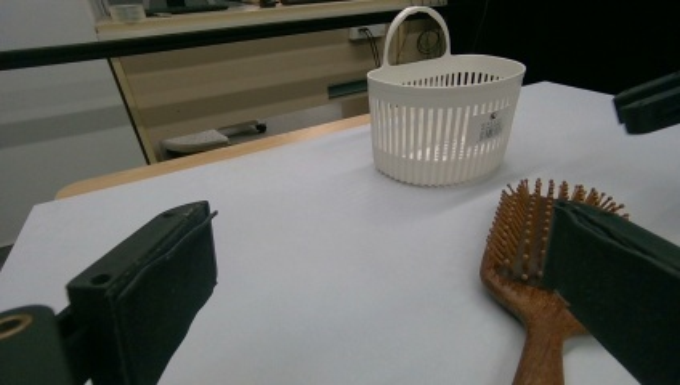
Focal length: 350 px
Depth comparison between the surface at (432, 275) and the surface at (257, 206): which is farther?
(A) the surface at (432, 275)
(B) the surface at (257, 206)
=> (B)
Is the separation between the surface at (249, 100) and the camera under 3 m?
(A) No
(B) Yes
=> (B)
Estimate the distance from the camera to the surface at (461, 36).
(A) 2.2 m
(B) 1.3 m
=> (B)
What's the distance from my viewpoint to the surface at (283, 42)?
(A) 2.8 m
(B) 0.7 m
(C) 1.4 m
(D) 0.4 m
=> (C)
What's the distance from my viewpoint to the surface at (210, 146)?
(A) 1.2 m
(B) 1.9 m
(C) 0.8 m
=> (B)
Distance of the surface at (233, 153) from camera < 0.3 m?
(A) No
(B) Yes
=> (A)
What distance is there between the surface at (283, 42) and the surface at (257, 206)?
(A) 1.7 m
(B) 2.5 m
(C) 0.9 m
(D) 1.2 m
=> (D)
